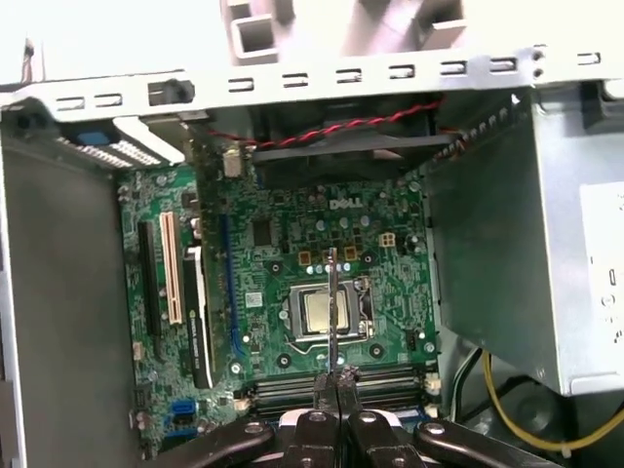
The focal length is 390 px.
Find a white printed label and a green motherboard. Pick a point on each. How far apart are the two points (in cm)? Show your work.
White printed label: pixel (603, 199), depth ≈ 17.6 cm
Green motherboard: pixel (260, 243), depth ≈ 31.0 cm
Gap across the image ≈ 17.6 cm
Depth gap = 31.0 − 17.6 = 13.4 cm
Total distance = √(gap across the image² + depth gap²) = √(17.6² + 13.4²) = 22.1 cm
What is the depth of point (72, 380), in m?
0.22
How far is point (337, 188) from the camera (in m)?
0.31
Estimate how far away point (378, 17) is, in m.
0.33
